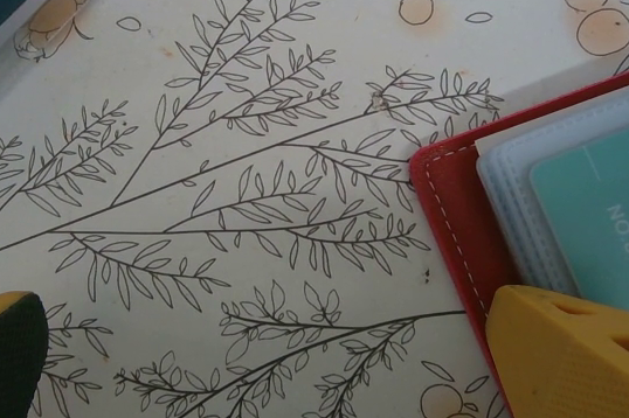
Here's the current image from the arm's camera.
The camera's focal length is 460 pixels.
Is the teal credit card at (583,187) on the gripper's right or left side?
right
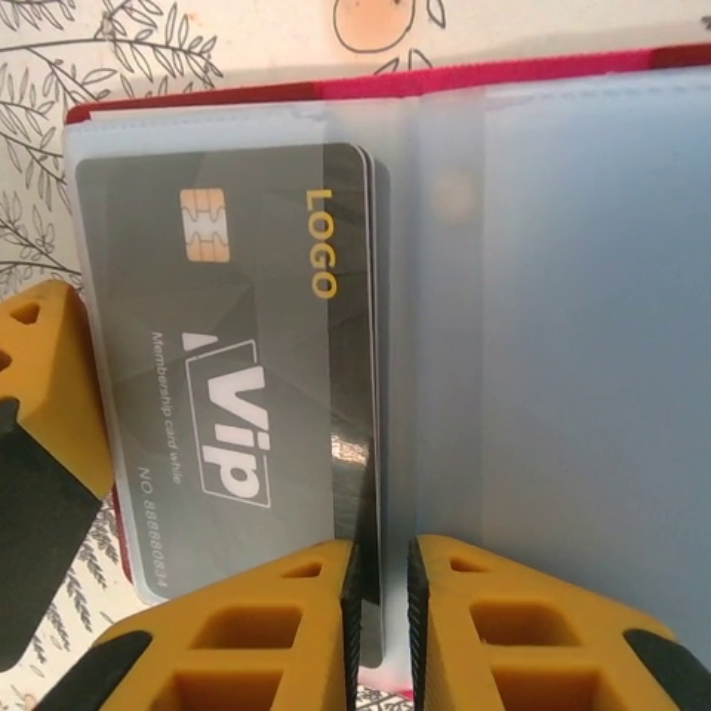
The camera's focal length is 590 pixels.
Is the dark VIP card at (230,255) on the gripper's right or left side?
left
